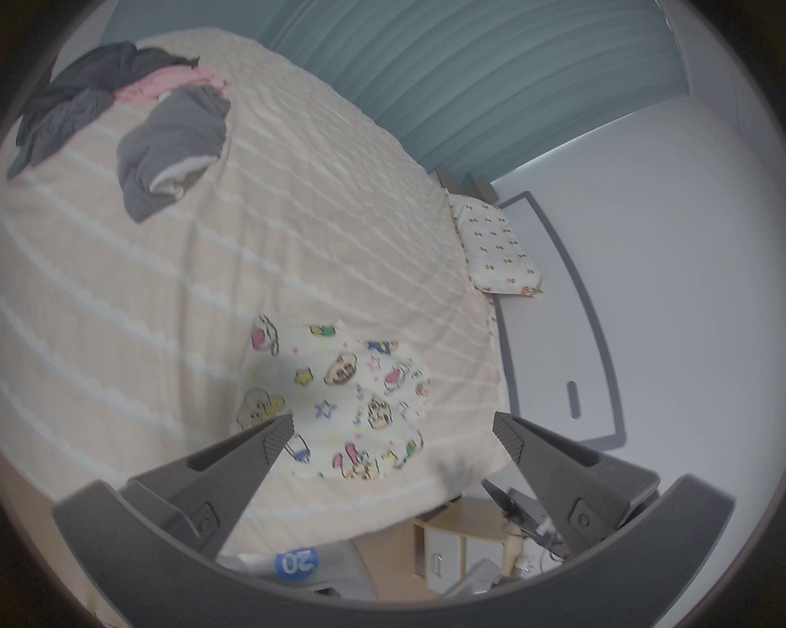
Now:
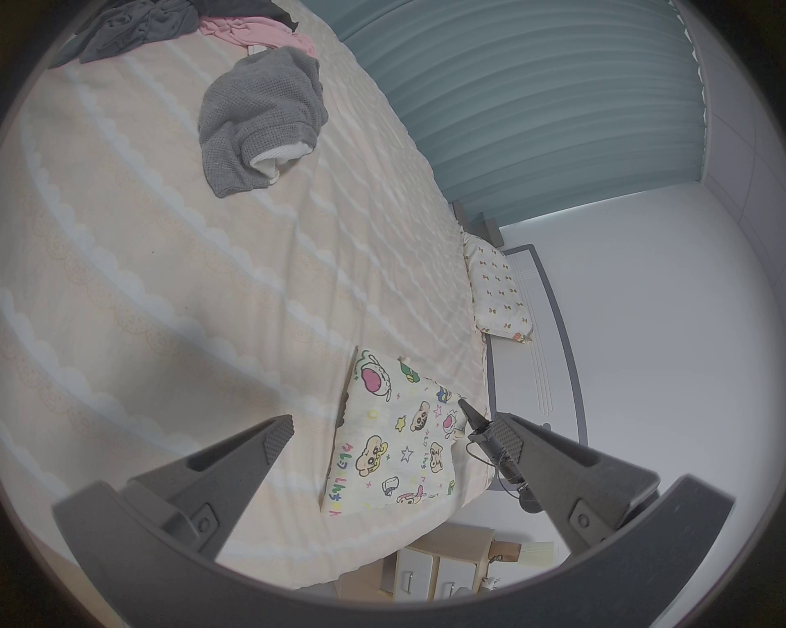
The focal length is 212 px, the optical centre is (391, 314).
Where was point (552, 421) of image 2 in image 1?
[579, 380]
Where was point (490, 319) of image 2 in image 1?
[488, 277]
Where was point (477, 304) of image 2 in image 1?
[472, 263]
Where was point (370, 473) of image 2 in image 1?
hidden
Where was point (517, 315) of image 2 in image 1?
[520, 267]
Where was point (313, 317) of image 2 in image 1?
[215, 294]
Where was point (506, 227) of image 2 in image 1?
[497, 180]
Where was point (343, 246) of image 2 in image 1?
[251, 228]
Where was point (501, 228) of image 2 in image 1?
[493, 183]
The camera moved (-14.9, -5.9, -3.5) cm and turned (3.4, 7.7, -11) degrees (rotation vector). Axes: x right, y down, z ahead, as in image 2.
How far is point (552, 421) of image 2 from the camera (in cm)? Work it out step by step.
Same point in image 1: (579, 380)
Lens distortion: too large to triangulate
Depth by eye ≈ 77.2 cm
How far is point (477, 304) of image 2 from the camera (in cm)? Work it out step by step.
Same point in image 1: (472, 263)
Lens distortion: small
Without the rotation = (472, 263) rotated by (-3.4, -7.7, 11) degrees = (447, 291)
Shift in x = 447 − 477 = -30 px
Pixels from centre = 447 − 391 = 56 px
Depth = (focal length × move right − pixels from centre × move ahead) / shift = (212 × (-14.9) − 56 × (-3.5)) / (-30) = (-3158.8 − (-196)) / (-30) = -2962.8 / (-30) = 98.8 cm
